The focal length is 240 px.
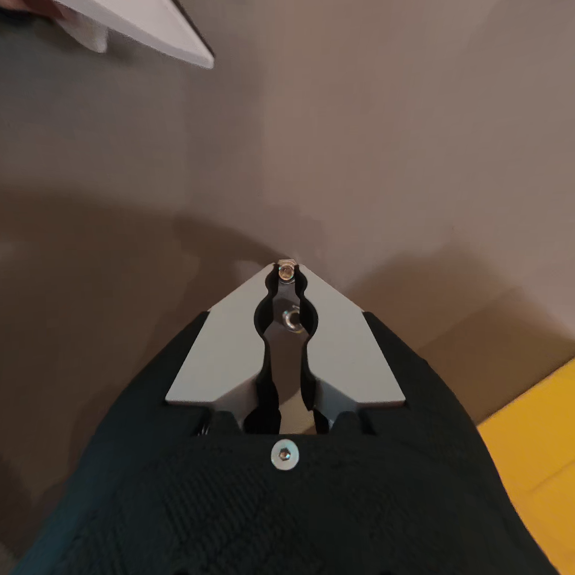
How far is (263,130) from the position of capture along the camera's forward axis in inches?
6.22

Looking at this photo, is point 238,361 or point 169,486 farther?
point 238,361

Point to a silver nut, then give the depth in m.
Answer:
(291, 320), 0.167 m

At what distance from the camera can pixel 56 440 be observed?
164mm

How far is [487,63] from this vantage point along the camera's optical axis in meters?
0.16

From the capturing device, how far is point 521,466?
14.0cm

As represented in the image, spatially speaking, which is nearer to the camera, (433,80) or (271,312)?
(271,312)

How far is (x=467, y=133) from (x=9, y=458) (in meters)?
0.38

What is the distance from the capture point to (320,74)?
0.516ft

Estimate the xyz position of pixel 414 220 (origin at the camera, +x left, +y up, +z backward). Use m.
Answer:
(-0.088, 0.047, -0.168)

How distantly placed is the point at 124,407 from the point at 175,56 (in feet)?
0.44

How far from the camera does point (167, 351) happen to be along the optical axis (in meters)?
0.08

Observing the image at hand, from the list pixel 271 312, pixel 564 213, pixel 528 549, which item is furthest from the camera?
pixel 564 213

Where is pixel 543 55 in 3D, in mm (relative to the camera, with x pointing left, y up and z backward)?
(-174, 158, -164)

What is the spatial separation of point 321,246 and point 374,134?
8.3 centimetres

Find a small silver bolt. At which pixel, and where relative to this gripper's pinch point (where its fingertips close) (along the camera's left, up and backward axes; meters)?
(286,272), offset (0.000, -0.004, 0.011)

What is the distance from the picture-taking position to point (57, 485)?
16.6 cm

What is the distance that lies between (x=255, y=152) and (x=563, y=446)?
25.1cm

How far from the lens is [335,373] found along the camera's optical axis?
0.07 m
